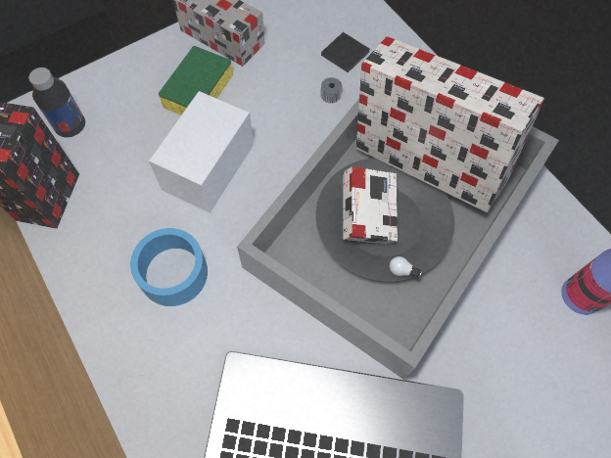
Is the point at column 217, row 19 or the bottle at column 607, row 278 the nearer one?
(1) the bottle at column 607, row 278
(2) the point at column 217, row 19
(1)
Does the box at column 443, row 121 appear closer to the camera than the tile at column 345, row 52 in this picture?
(1) No
(2) Yes
(2)
Guess how far the point at column 517, row 171 is from the lens.
(1) 8.9 centimeters
(2) 18.8 centimeters
(3) 39.9 centimeters
(4) 84.6 centimeters
(4)
From where this photo was taken, how far away is the point at column 10, row 110?
(1) 68.5 centimeters
(2) 42.8 centimeters
(1)
